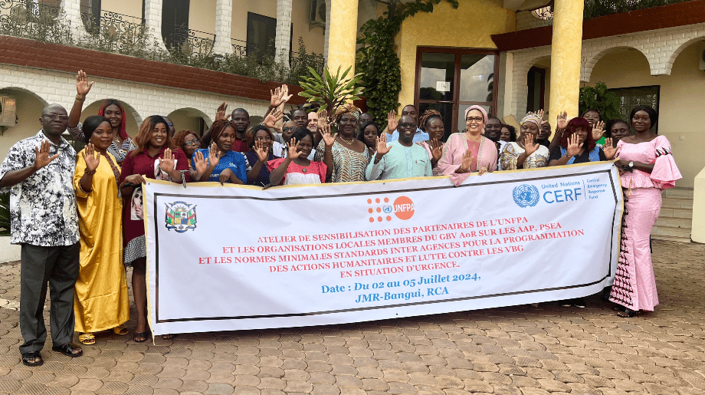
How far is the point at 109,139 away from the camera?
4.24 metres

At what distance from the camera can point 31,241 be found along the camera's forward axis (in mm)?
3756

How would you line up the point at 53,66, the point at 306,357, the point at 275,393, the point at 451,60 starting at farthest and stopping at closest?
the point at 451,60, the point at 53,66, the point at 306,357, the point at 275,393

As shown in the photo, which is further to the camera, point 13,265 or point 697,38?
point 697,38

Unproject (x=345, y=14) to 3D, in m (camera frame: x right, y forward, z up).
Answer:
(-0.12, 9.75, 3.04)

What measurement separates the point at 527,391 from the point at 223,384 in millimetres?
1862

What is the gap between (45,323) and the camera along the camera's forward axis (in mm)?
4707

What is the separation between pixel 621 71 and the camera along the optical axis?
1403 cm

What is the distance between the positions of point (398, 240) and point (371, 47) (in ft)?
31.9

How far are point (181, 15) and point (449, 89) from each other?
6.57 m

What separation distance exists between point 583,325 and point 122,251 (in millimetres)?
3809

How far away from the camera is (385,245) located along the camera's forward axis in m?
4.79

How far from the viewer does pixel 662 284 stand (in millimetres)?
6727

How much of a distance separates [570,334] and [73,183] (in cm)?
395

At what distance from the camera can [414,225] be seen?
4863mm

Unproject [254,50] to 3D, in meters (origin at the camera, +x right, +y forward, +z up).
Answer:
(-2.30, 13.76, 3.47)

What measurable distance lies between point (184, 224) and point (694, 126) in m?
12.4

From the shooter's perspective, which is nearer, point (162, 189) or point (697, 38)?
point (162, 189)

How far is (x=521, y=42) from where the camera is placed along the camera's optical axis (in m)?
13.1

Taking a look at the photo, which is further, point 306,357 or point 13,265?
point 13,265

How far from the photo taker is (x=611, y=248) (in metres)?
5.38

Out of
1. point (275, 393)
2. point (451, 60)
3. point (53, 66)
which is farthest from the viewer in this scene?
point (451, 60)

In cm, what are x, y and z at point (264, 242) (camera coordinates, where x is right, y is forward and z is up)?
(-68, 451, -35)
